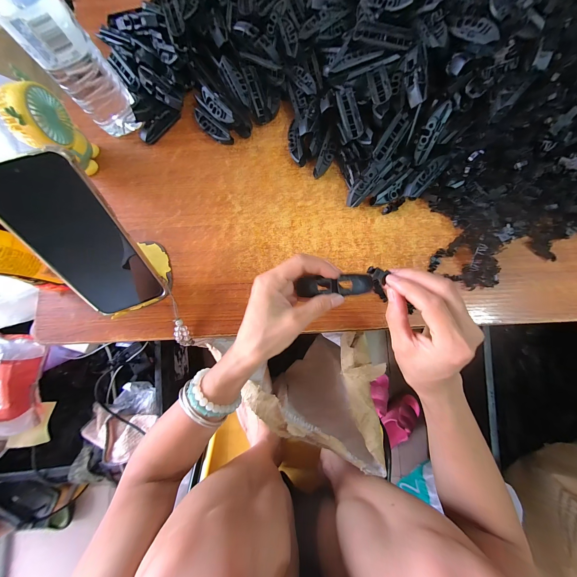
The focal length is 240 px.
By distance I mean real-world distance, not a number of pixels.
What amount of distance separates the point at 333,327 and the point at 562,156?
13.64 inches

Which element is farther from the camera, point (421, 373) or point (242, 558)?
point (421, 373)

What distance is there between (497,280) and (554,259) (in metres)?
0.08

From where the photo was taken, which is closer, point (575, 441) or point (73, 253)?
point (73, 253)

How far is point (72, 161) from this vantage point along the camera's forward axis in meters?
0.20

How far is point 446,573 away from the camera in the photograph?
0.504ft

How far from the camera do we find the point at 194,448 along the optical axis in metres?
0.27

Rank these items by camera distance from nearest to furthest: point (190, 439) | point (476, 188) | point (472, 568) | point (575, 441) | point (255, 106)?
point (472, 568) < point (190, 439) < point (476, 188) < point (255, 106) < point (575, 441)

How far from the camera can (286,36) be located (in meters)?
0.35

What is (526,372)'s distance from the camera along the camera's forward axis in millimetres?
635

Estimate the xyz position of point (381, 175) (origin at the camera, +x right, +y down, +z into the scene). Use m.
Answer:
(0.119, -0.145, 0.310)

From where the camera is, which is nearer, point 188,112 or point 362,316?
point 362,316

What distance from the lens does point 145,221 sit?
0.35 m

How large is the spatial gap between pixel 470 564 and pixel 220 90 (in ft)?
1.86

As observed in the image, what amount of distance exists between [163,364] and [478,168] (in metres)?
0.72

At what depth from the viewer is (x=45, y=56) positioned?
0.863 feet

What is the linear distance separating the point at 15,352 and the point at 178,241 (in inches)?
19.93

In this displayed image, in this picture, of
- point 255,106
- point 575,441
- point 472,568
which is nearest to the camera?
point 472,568

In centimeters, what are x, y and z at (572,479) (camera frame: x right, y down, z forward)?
(58.0, 38.9, 49.4)

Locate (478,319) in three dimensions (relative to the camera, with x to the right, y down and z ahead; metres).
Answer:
(0.248, 0.040, 0.316)

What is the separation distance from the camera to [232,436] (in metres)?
0.49

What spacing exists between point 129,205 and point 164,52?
0.729 feet

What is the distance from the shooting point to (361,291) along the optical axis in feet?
0.76
